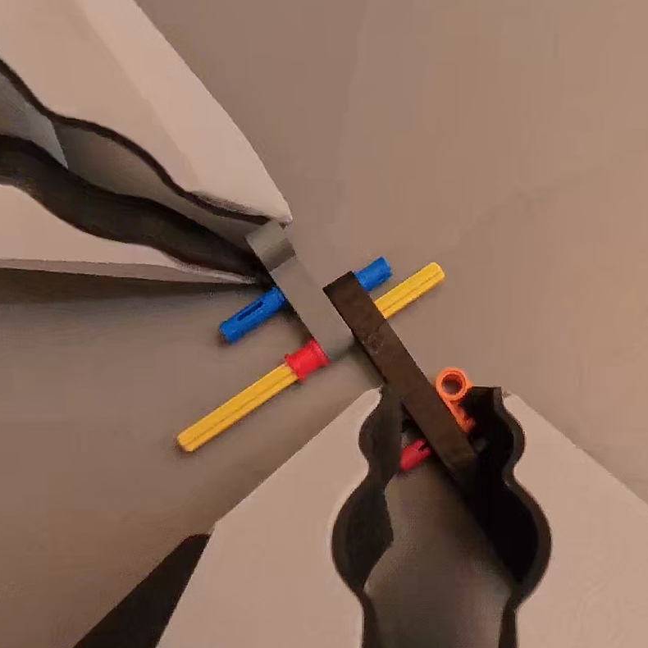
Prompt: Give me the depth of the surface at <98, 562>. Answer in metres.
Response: 0.156 metres

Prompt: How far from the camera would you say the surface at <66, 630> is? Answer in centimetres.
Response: 15.2 centimetres

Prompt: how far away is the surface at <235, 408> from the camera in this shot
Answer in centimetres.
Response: 15.5 centimetres

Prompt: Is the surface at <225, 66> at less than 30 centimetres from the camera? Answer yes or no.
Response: yes

